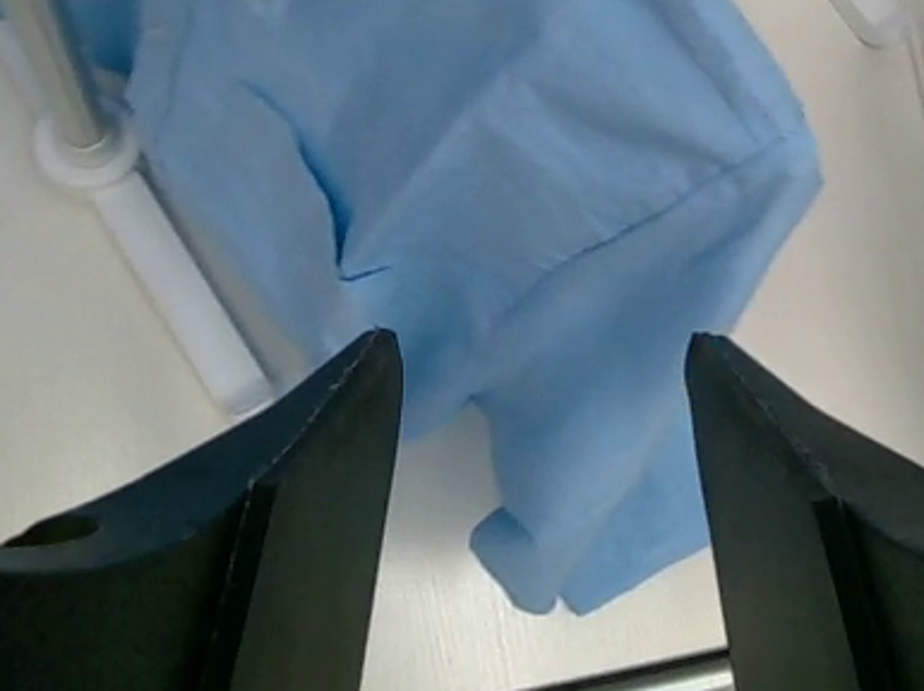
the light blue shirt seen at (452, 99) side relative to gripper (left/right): left
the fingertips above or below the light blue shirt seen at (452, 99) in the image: below
